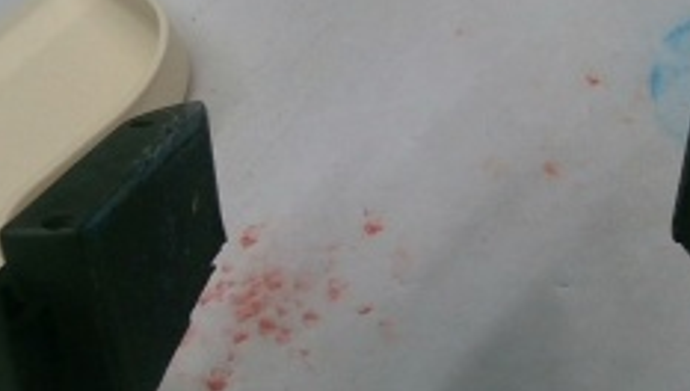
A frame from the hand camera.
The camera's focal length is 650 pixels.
What's the length of the vector from the spot at x=596, y=321 to the spot at x=581, y=57 (centimetres)? Answer in a sentence. -> The distance from the spot at x=596, y=321 to the spot at x=581, y=57 is 7.3 centimeters.
depth from camera for the spot at x=504, y=78
Use centimetres. Answer in a sentence. -> The z-distance from the camera to the spot at x=504, y=78 is 17.0 centimeters.
the spot at x=276, y=336 vs the spot at x=454, y=34, which is further away
Answer in a sentence. -> Comparing the spot at x=276, y=336 with the spot at x=454, y=34, the object at greater depth is the spot at x=454, y=34.
